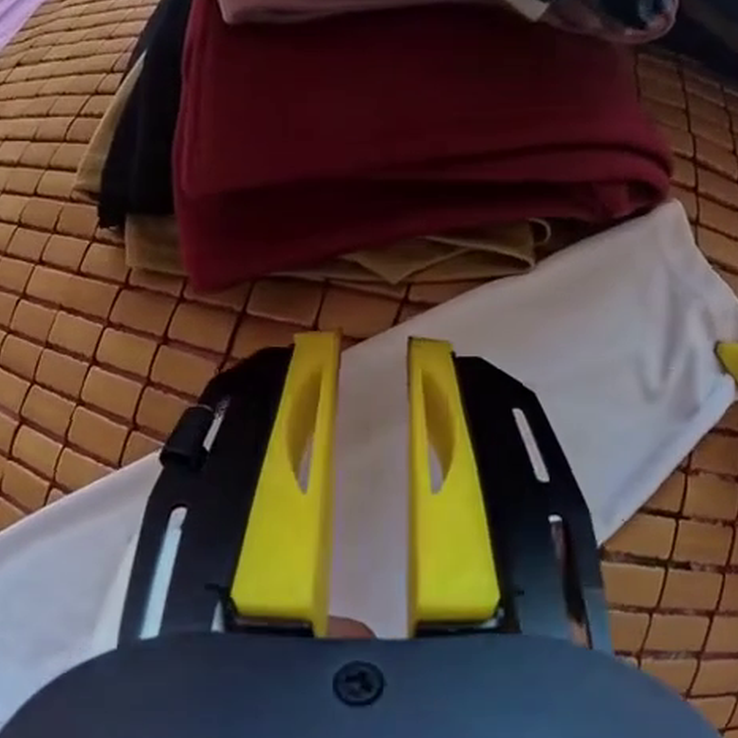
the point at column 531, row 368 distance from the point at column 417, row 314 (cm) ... 5.4
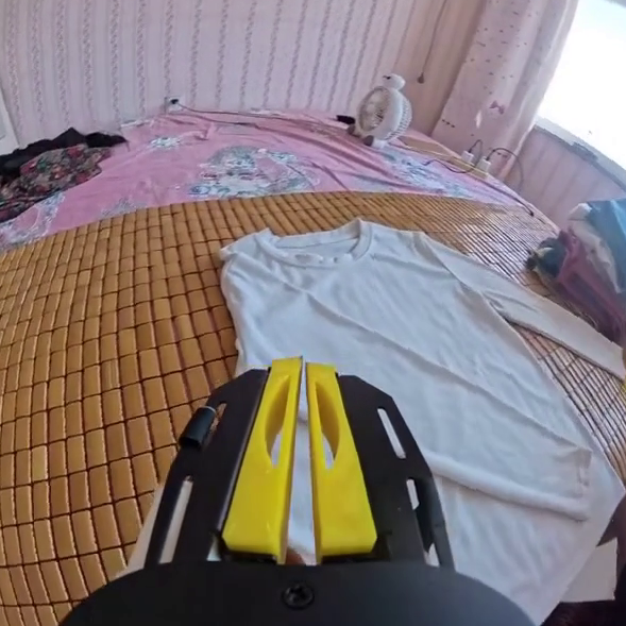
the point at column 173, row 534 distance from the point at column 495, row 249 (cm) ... 89.0
